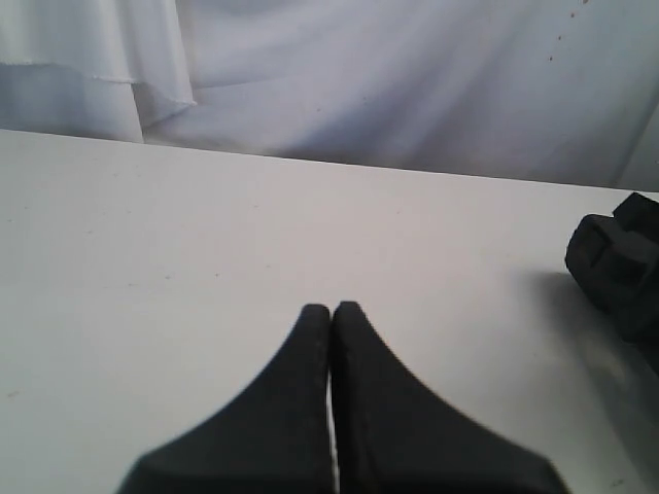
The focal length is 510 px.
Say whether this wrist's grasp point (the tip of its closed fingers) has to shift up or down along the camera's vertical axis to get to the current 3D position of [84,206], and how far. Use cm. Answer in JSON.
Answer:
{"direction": "up", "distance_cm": 5.1}

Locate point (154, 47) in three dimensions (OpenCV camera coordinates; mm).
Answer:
(-259, -265, 766)

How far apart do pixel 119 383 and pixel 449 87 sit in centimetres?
65.7

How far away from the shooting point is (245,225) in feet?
1.775

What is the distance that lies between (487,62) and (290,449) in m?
0.824

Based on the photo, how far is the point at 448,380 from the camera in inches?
14.68

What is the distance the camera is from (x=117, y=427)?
1.050ft

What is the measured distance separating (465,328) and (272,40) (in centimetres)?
54.9

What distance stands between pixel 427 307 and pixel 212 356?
18.7cm

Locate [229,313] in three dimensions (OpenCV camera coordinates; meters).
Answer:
(-0.081, 0.074, 0.418)

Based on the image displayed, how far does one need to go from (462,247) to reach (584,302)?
12.3 cm

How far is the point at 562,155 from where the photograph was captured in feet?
2.866

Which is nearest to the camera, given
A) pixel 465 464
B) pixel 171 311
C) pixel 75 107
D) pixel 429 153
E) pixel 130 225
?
pixel 465 464

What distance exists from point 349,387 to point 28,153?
0.702m

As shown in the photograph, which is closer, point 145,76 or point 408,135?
point 145,76

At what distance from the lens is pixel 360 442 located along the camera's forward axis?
63 millimetres

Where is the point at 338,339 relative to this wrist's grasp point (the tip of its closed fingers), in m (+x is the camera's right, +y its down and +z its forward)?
(0.000, -0.010, -0.022)

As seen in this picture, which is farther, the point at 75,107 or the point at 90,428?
the point at 75,107

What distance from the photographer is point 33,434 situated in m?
0.312

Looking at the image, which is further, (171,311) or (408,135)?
(408,135)

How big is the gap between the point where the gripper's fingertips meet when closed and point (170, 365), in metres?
0.281

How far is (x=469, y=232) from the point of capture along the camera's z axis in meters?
0.565

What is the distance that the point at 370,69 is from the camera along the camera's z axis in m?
0.794

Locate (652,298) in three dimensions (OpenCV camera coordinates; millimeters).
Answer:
(231, 53, 364)

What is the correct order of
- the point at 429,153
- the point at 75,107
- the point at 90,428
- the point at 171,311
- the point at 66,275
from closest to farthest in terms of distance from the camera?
the point at 90,428
the point at 171,311
the point at 66,275
the point at 75,107
the point at 429,153

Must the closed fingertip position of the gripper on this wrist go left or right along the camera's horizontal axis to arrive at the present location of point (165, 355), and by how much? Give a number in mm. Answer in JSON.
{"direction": "left", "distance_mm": 121}

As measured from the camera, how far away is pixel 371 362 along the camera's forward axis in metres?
0.087
